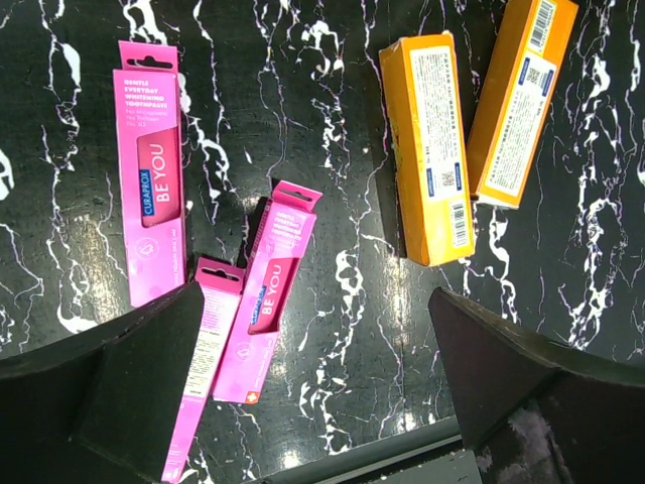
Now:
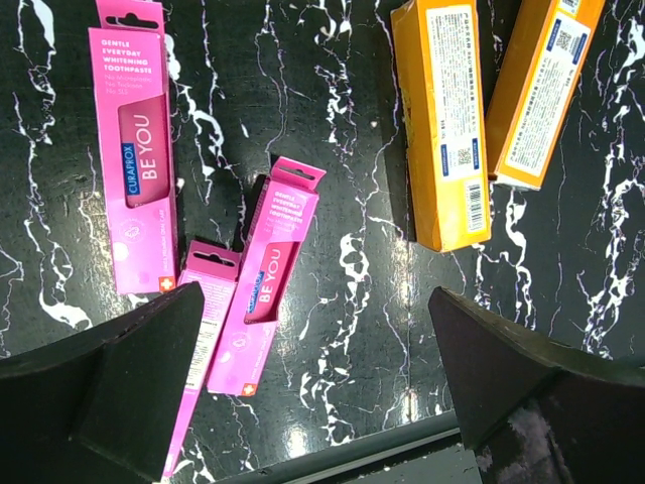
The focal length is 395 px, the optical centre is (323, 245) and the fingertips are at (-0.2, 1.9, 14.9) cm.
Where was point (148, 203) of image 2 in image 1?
[161, 223]
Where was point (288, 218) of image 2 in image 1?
[288, 236]
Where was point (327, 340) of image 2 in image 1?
[324, 351]
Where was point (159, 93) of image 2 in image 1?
[173, 125]
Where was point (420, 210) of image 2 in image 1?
[409, 228]
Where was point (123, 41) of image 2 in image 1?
[143, 80]
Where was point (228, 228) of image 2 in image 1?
[232, 246]
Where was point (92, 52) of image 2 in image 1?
[115, 91]
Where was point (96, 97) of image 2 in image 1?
[117, 129]
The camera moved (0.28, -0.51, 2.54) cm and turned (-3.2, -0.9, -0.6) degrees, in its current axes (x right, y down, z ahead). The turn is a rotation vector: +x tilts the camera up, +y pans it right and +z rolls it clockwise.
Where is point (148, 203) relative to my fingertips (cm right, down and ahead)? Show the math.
Match in image 1: (161, 223)
Lens distortion: small
Without the rotation = (161, 223) rotated by (3.2, 0.9, 0.6) degrees = (168, 199)
Shift in x = 168 - 148 = 20 px
Pixels from centre = 168 - 323 = -155 px
Depth = (focal length × move right - pixels from centre × move ahead) / shift = (395 × 0.28 - (-155) × 2.54) / 20 = (110.6 - (-393.7)) / 20 = 504.3 / 20 = 25.2 cm
Right of the camera = (x - centre x) × depth / focal length = (148 - 323) × 25.2 / 395 = -11.2 cm
Down from the camera = (y - centre y) × depth / focal length = (203 - 245) × 25.2 / 395 = -2.7 cm
From the fingertips = (right, down, depth) - fingertips = (-11.2, -2.7, 25.2) - (-0.2, 1.9, 14.9) = (-11.0, -4.6, 10.3) cm
Would the fingertips close on that exact spot? no
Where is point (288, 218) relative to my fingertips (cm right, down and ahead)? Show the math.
Match in image 1: (288, 236)
Lens distortion: small
Without the rotation = (288, 236) rotated by (3.2, 0.9, 0.6) degrees = (294, 214)
Shift in x = 294 - 288 = 6 px, too small to triangulate
Depth ≈ 27.7 cm
Right of the camera = (x - centre x) × depth / focal length = (288 - 323) × 27.7 / 395 = -2.5 cm
Down from the camera = (y - centre y) × depth / focal length = (218 - 245) × 27.7 / 395 = -1.9 cm
From the fingertips = (right, down, depth) - fingertips = (-2.5, -1.9, 27.7) - (-0.2, 1.9, 14.9) = (-2.3, -3.8, 12.8) cm
Would the fingertips close on that exact spot? no
